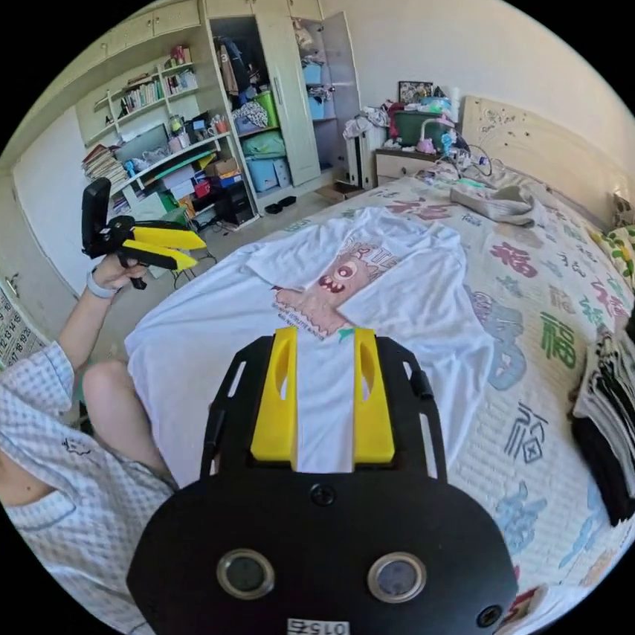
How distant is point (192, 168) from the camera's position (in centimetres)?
147.4

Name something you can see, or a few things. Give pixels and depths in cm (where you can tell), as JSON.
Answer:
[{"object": "open wardrobe", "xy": [277, 91]}, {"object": "messy nightstand", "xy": [396, 154], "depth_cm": 122.9}]

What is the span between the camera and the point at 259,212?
74.03 inches

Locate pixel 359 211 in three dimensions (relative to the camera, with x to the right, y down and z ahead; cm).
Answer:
(11.5, -30.1, 54.7)

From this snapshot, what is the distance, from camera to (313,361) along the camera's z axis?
268 mm

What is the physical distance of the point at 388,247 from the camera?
1.346 feet

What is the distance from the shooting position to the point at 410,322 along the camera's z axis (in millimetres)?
281

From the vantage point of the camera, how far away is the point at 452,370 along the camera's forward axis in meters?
0.222

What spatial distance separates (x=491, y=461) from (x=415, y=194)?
815 mm

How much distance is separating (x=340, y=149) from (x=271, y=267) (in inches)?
98.16

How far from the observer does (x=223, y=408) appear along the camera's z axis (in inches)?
2.77

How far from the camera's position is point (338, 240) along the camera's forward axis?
18.11 inches

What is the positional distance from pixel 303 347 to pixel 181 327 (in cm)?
24.4

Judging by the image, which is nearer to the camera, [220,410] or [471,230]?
[220,410]

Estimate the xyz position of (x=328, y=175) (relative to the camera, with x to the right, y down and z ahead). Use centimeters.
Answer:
(10.9, -165.3, 214.9)

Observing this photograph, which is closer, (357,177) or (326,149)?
(357,177)

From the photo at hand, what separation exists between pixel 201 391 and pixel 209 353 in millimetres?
63

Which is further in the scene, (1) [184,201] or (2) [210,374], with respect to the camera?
(1) [184,201]
